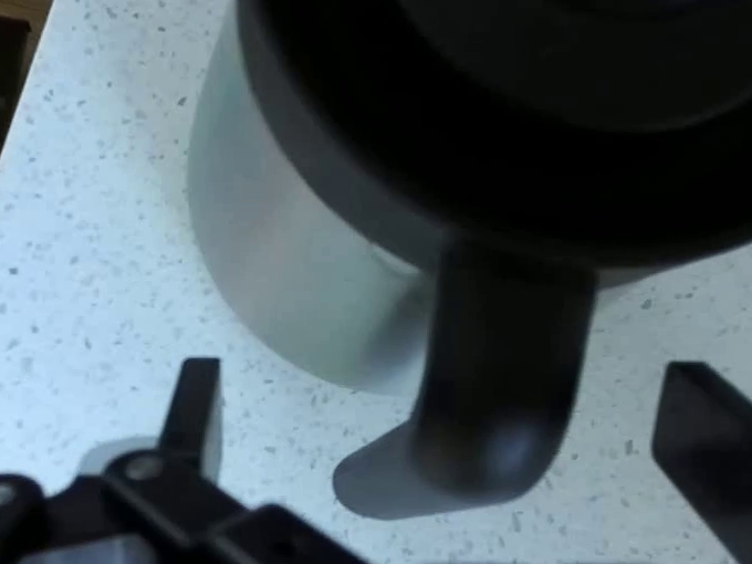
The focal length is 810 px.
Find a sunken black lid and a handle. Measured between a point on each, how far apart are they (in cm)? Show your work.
Sunken black lid: at (580, 82), depth ~ 13.6 cm
Handle: at (461, 458), depth ~ 14.4 cm
Gap in the image plane ~ 6.7 cm
Depth gap = 14.4 - 13.6 = 0.8 cm
Total distance = sqrt(gap in the image plane**2 + depth gap**2) = sqrt(6.7**2 + 0.8**2) = 6.7 cm
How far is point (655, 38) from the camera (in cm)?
13.8
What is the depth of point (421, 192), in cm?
13.7
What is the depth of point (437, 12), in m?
0.14
